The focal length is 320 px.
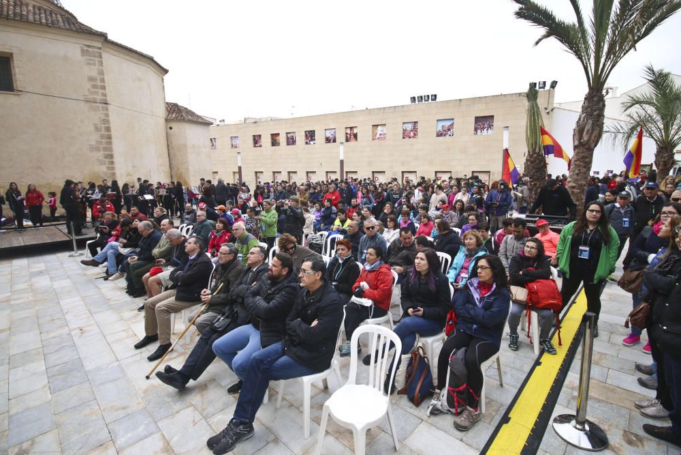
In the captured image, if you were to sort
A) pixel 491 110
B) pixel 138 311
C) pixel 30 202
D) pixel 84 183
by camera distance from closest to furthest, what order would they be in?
pixel 138 311 → pixel 30 202 → pixel 84 183 → pixel 491 110

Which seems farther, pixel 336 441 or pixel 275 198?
pixel 275 198

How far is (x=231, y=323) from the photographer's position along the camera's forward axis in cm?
372

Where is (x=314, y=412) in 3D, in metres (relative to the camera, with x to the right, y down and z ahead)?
(-0.25, 1.81, 3.10)

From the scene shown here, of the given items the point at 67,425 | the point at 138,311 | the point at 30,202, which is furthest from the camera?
the point at 30,202

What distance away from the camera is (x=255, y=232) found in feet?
26.6

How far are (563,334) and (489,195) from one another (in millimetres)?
4908

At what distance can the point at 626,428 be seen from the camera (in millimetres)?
2723

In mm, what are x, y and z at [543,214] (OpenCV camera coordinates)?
(4140, -263, 6441)

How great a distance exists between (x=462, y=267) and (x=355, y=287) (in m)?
1.64

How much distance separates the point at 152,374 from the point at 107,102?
16850 mm

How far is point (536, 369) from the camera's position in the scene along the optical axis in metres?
3.59

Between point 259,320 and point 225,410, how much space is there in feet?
2.98

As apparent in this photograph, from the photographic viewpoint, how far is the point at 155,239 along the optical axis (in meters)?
6.28

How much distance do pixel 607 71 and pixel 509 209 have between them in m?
3.73

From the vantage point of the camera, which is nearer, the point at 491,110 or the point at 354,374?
the point at 354,374

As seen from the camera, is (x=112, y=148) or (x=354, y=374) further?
(x=112, y=148)

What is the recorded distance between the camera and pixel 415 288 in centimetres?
355

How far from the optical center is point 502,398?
3160mm

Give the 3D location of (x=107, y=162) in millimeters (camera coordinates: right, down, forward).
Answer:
(-11573, -3244, 15695)

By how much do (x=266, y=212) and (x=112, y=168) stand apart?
43.1 ft

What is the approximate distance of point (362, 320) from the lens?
13.2 ft

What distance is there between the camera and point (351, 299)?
4.09m
